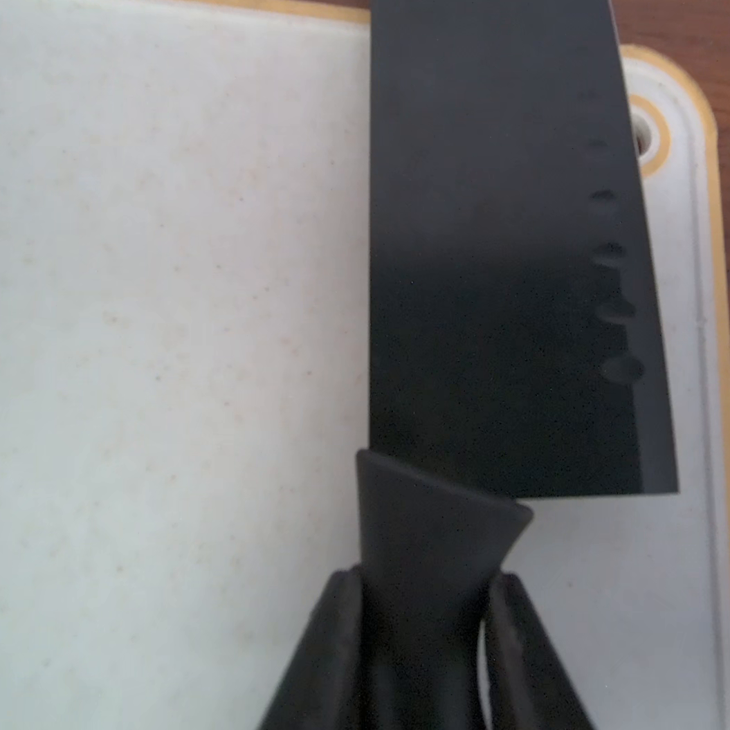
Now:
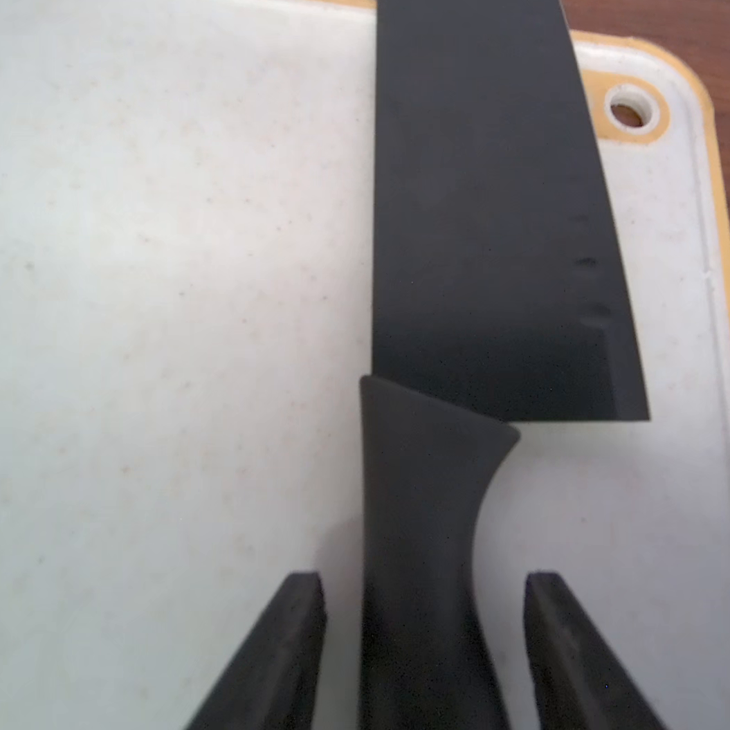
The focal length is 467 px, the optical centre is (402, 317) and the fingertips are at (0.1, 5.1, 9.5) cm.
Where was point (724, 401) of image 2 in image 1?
[709, 456]
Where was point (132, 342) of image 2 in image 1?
[111, 435]
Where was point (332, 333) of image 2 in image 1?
[318, 410]
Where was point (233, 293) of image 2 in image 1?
[212, 374]
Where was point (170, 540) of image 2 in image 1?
[172, 634]
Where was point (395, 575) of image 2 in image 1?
[394, 665]
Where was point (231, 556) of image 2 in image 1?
[232, 645]
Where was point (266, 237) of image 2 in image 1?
[242, 308]
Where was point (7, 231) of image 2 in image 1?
out of view
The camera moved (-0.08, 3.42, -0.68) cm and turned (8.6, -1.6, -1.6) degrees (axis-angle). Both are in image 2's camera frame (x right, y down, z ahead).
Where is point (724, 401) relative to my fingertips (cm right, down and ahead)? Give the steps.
Same point in image 1: (709, 456)
Lens distortion: small
Corrected for the turn = (709, 456) rotated by (-8.6, 1.6, 1.6) degrees = (742, 550)
Parallax in y = 550 − 401 = 149 px
Pixels from centre = 550 − 317 = 233 px
Depth = (focal length × move down − pixels from centre × move ahead) ÷ parallax = (467 × 3.42 − 233 × (-0.68)) ÷ 149 = (1597.14 − (-158.44)) ÷ 149 = 1755.58 ÷ 149 = 11.8 cm
Right of the camera = (x − centre x) × depth ÷ focal length = (724 − 402) × 11.8 ÷ 467 = 8.1 cm
Down from the camera = (y − centre y) × depth ÷ focal length = (401 − 317) × 11.8 ÷ 467 = 2.1 cm
Offset = (right, down, depth) − fingertips = (8.1, 2.1, 11.8) − (0.1, 5.1, 9.5) = (8.0, -3.0, 2.3) cm
Between the fingers? no
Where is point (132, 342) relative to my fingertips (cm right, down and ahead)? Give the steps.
Same point in image 1: (111, 435)
Lens distortion: small
Corrected for the turn = (111, 435) rotated by (-8.6, 1.6, 1.6) degrees = (111, 502)
Parallax in y = 502 − 342 = 160 px
Pixels from centre = 502 − 317 = 185 px
Depth = (focal length × move down − pixels from centre × move ahead) ÷ parallax = (467 × 3.42 − 185 × (-0.68)) ÷ 160 = (1597.14 − (-125.8)) ÷ 160 = 1722.94 ÷ 160 = 10.8 cm
Right of the camera = (x − centre x) × depth ÷ focal length = (132 − 402) × 10.8 ÷ 467 = -6.2 cm
Down from the camera = (y − centre y) × depth ÷ focal length = (342 − 317) × 10.8 ÷ 467 = 0.6 cm
Offset = (right, down, depth) − fingertips = (-6.2, 0.6, 10.8) − (0.1, 5.1, 9.5) = (-6.3, -4.5, 1.3) cm
Between the fingers? no
